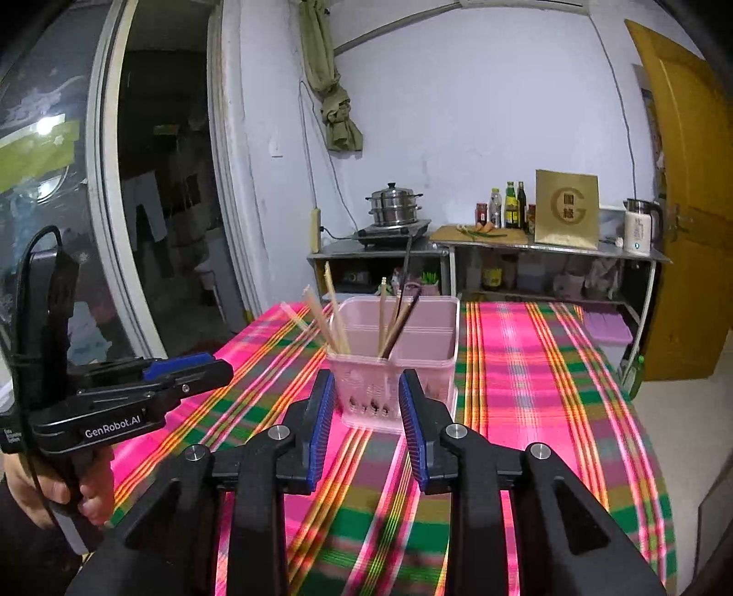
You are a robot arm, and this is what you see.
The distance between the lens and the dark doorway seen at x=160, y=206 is 80 in.
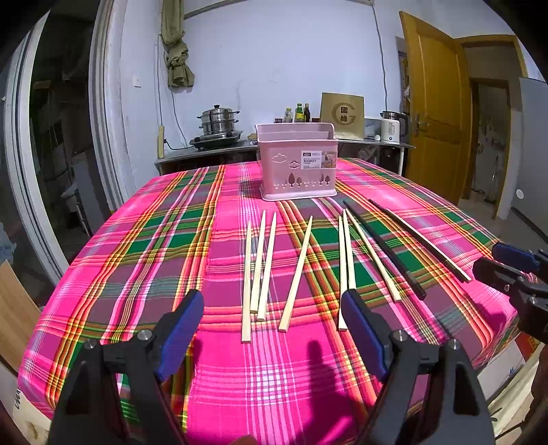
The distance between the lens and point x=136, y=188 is 42 in.
